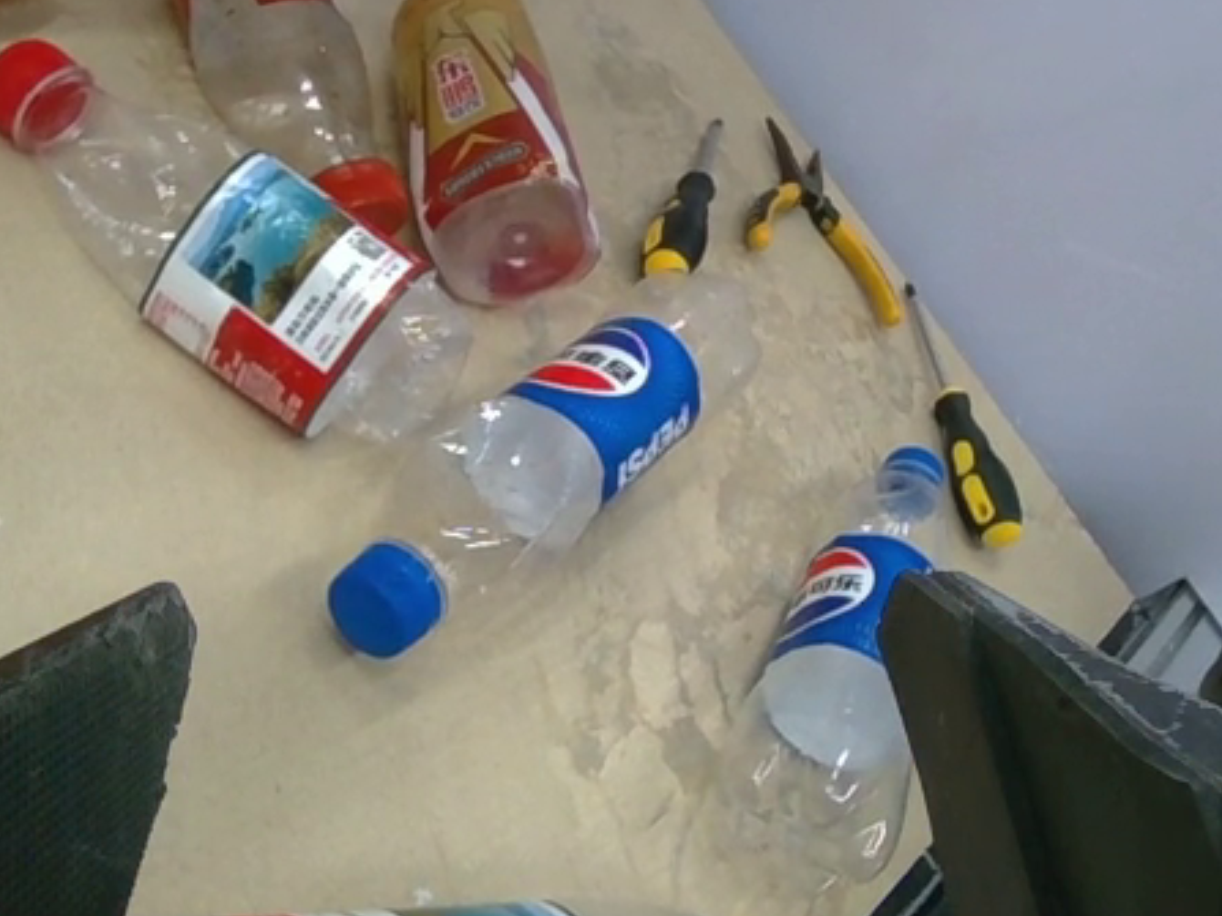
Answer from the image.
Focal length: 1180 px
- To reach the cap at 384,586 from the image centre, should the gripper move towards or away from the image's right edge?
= away from
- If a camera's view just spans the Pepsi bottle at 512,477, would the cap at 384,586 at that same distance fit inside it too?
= yes
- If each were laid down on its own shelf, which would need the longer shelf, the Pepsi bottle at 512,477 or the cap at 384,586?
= the Pepsi bottle
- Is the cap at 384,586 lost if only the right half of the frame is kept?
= yes
